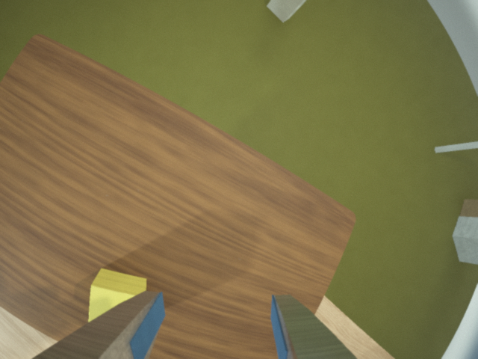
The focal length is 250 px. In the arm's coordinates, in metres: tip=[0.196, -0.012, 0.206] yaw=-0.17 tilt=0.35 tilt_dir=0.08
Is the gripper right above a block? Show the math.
Block: at (113, 291)
Going straight down, the gripper lands at: (175, 231)
Error right in the picture ≈ -0.070 m
Error up in the picture ≈ -0.049 m
Picture right, in the arm's axes = (cos(yaw), sin(yaw)) = (cos(-0.17), sin(-0.17)) = (0.986, -0.169)
Picture up, in the arm's axes = (-sin(yaw), cos(yaw)) = (0.169, 0.986)
Move = error right · picture right + error up · picture up = -0.070 · (0.986, -0.169) + (-0.049) · (0.169, 0.986) = (-0.077, -0.036) m
New position = tip + move = (0.196, -0.012) + (-0.077, -0.036) = (0.119, -0.048) m
Distance to move = √((-0.077)² + (-0.036)²) = 0.085 m
Lined up (within 0.02 m)? 0.085 ≥ 0.02, so no
